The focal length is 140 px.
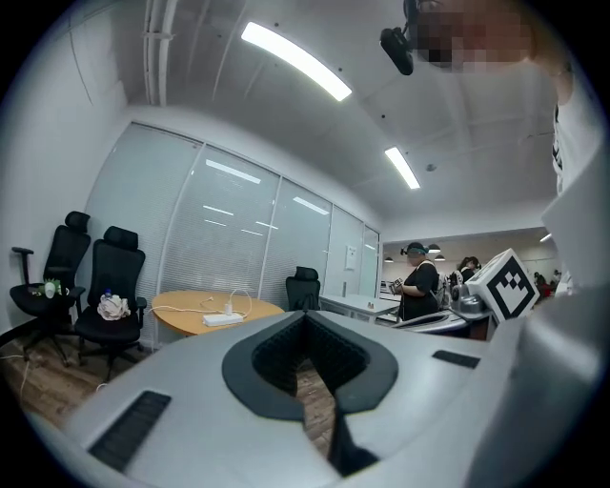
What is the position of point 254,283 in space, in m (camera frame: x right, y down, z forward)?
(-0.576, 0.489, 1.585)

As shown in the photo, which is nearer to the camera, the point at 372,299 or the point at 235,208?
the point at 235,208

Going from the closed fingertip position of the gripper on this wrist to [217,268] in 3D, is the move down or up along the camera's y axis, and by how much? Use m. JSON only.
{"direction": "down", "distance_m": 0.228}

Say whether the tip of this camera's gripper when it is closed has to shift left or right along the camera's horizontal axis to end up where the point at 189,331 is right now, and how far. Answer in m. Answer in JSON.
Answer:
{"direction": "left", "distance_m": 0.510}

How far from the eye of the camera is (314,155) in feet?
7.746

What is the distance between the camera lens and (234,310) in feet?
2.993

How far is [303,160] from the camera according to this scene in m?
2.205

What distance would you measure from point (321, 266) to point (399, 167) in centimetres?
200.3

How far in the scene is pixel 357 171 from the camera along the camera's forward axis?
296.8 centimetres

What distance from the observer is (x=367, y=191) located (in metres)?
3.386

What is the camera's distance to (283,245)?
1.851 m

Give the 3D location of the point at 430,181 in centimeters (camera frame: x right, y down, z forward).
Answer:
(303.4, -145.2, 266.4)

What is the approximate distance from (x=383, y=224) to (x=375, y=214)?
1.738 feet

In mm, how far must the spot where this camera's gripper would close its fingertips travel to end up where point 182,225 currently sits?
1641

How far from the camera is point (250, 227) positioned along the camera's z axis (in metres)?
1.612

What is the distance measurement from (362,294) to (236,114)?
395.0 cm

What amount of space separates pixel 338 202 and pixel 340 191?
28.3 cm

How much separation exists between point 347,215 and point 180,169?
2.712 meters

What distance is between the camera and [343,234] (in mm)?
2624

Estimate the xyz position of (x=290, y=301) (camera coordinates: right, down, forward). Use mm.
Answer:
(-161, 676, 1537)

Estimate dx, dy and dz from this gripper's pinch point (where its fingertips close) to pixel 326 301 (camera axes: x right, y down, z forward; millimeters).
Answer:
(296, 785, 1791)

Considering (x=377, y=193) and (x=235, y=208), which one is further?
(x=377, y=193)

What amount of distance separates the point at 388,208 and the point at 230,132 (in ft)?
13.689

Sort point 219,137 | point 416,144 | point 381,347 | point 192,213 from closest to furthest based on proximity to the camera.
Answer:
point 381,347 → point 192,213 → point 219,137 → point 416,144

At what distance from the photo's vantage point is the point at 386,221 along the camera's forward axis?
3.736m

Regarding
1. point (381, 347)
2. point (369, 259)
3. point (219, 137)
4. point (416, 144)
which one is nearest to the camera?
point (381, 347)

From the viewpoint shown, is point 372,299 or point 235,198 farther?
point 372,299
